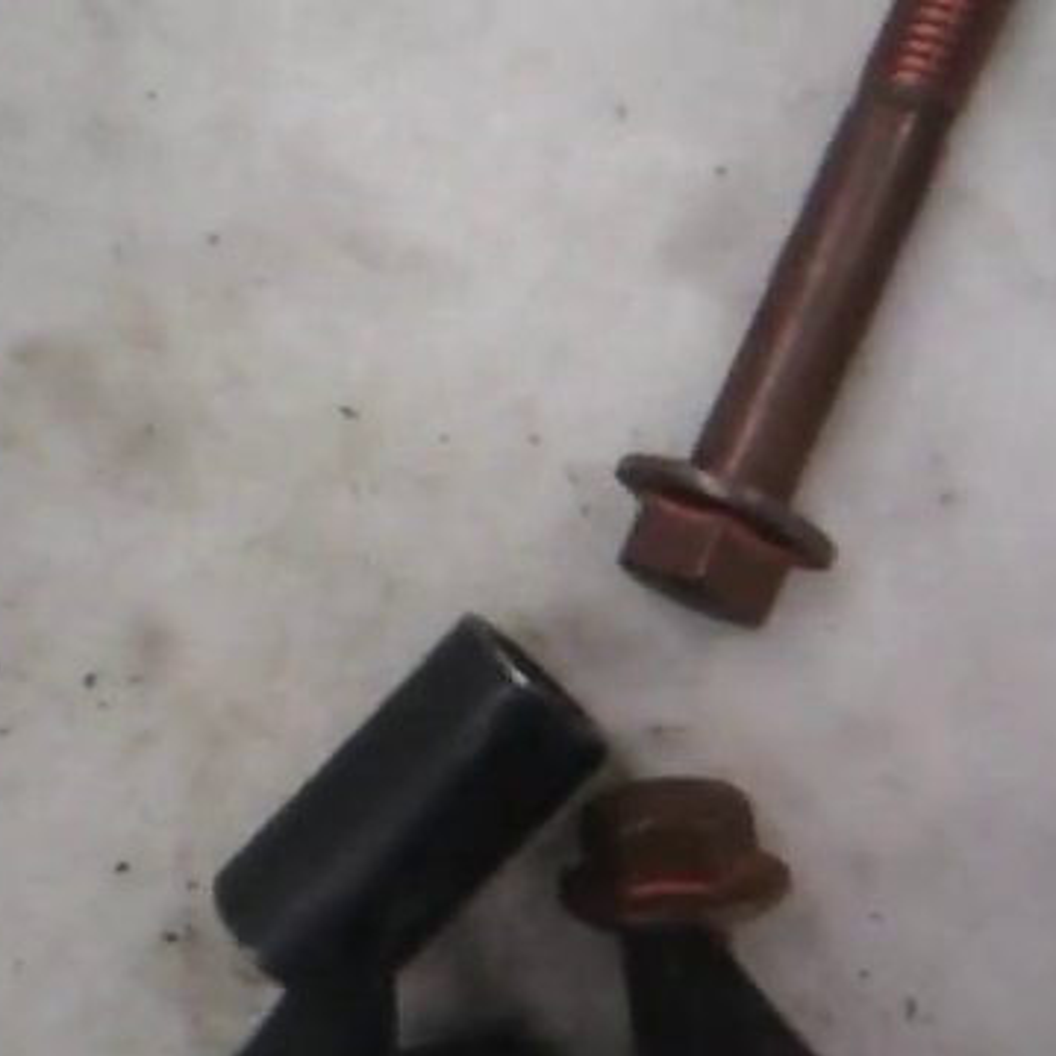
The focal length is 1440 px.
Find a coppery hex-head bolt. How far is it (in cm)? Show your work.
Location: (675, 851)
Opposite edges: (583, 855), (769, 855)
Size in the image = 769 - 583 = 186 px
Physical size ≈ 1.7 cm
Depth = focal length · physical size / size in the image = 1440 · 1.7 / 186 = 13.2 cm
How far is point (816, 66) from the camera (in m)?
0.13
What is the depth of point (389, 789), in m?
0.12
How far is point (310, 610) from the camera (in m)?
0.13
